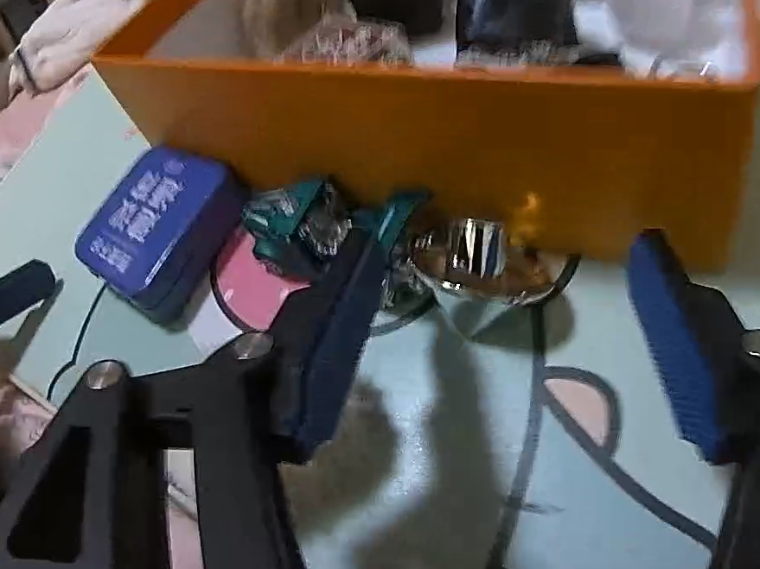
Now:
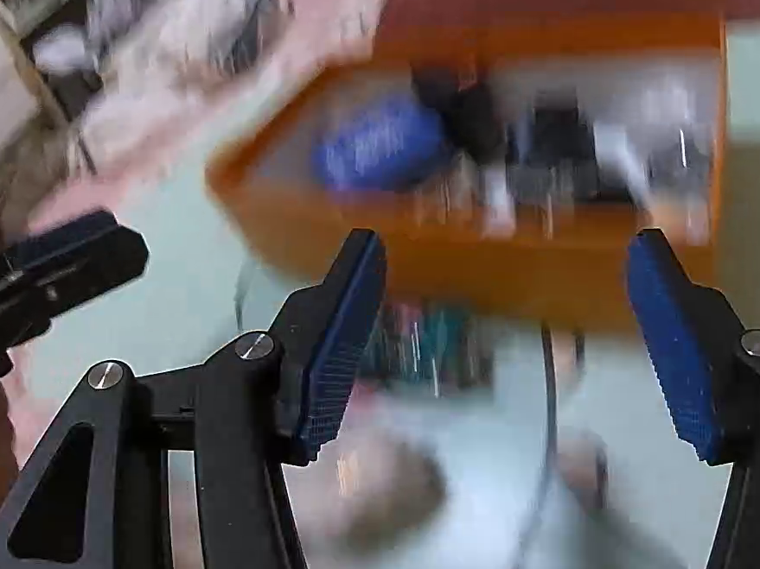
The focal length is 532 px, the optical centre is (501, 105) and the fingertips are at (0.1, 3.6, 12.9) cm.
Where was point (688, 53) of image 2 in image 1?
out of view
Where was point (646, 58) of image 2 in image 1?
out of view
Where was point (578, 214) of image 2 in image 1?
[557, 73]
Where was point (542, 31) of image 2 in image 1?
out of view
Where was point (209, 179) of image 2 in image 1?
[107, 50]
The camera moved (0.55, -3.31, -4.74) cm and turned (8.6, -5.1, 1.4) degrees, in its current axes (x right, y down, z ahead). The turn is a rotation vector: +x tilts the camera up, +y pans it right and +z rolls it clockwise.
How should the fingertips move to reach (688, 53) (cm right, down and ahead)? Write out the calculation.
In image 1: out of view, so can't triangulate
Depth by eye ≈ 24.8 cm
Right of the camera ≈ 9.1 cm
Down from the camera ≈ -2.5 cm
From the fingertips = (right, down, depth) - fingertips = (9.1, -2.5, 24.8) - (0.1, 3.6, 12.9) = (9.0, -6.1, 11.9) cm
Between the fingers? no
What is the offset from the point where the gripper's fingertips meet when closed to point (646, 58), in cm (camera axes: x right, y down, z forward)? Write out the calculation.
In image 1: out of view, so can't triangulate
Depth by eye ≈ 25.9 cm
Right of the camera ≈ 7.2 cm
Down from the camera ≈ -2.4 cm
From the fingertips = (right, down, depth) - fingertips = (7.2, -2.4, 25.9) - (0.1, 3.6, 12.9) = (7.1, -6.0, 13.0) cm
Between the fingers? no
